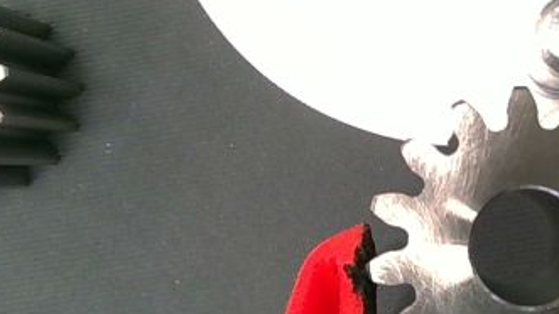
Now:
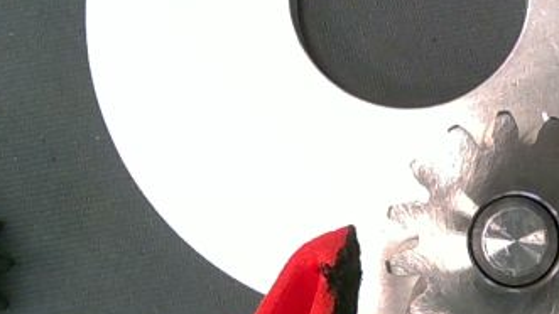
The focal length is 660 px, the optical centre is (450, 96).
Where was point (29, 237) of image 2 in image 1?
[98, 64]
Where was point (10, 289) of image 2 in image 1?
[80, 112]
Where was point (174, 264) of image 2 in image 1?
[235, 91]
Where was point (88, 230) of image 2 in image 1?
[154, 59]
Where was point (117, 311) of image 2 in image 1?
[180, 135]
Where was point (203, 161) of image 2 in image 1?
out of view
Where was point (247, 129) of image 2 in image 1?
out of view
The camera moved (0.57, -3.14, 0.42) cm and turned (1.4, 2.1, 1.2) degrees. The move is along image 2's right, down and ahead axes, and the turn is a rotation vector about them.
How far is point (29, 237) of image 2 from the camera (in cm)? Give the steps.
Same point in image 1: (98, 64)
Lens distortion: too large to triangulate
Estimated depth: about 13.7 cm
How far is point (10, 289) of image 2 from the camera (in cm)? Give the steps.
Same point in image 1: (80, 112)
Lens distortion: too large to triangulate
Estimated depth: about 13.5 cm
